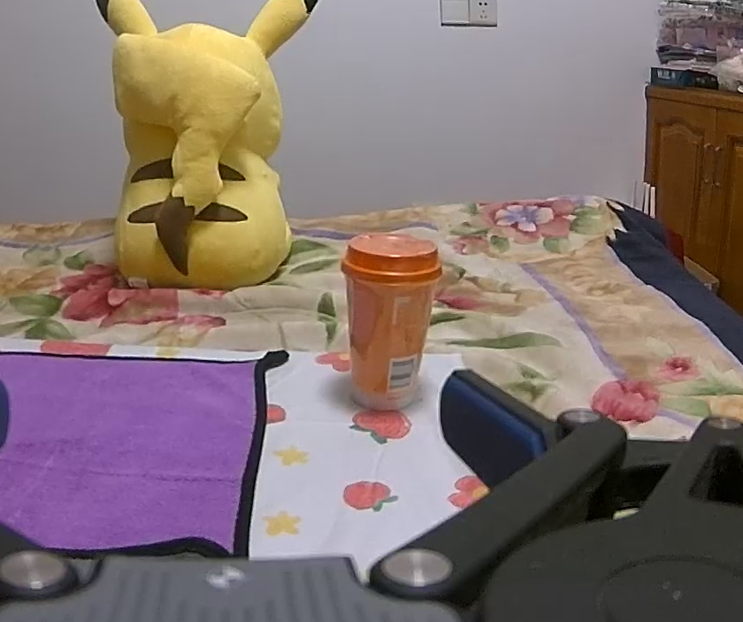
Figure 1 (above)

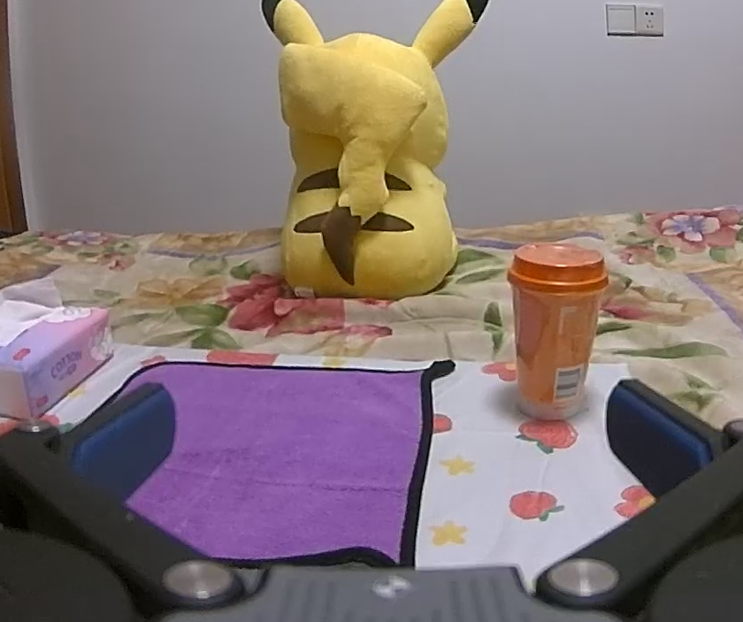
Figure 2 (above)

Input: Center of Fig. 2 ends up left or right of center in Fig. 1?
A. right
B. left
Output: B.
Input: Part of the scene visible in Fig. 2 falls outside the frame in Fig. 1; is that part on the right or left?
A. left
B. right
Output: A.
